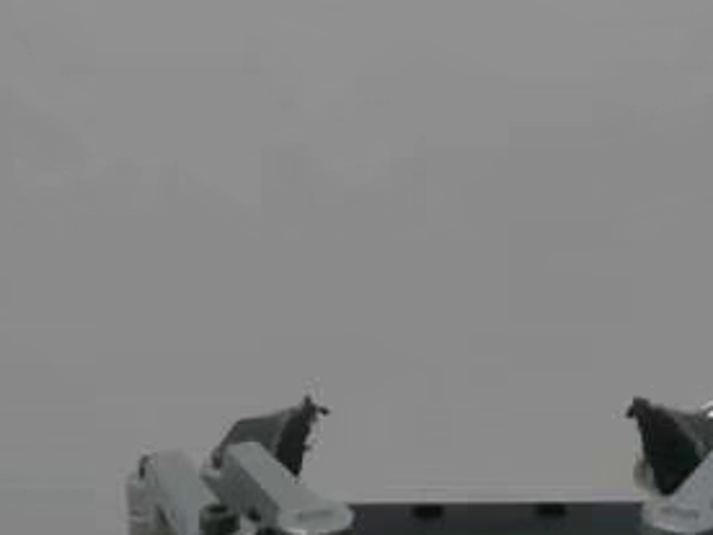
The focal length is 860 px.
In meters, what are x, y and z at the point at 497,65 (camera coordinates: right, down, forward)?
(0.125, -0.177, 0.738)

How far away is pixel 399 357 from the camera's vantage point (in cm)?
70.1

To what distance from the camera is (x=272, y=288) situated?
703 mm

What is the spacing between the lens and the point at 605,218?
2.383ft

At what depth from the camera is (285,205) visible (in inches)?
27.99

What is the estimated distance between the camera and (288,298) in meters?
0.702

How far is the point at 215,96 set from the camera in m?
0.718

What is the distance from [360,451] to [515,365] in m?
0.145

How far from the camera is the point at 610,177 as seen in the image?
2.402 feet

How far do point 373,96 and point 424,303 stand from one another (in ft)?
0.595

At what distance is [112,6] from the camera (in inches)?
28.42

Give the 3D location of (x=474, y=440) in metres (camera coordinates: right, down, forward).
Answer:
(0.097, 0.140, 0.694)

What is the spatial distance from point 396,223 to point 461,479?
21.5 centimetres

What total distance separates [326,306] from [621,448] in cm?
27.0

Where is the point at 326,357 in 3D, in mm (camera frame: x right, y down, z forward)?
(-22, 72, 698)

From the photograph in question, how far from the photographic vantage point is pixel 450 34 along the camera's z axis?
0.739 metres

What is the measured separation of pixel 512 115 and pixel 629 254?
0.517 feet

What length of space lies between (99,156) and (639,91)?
1.536 ft
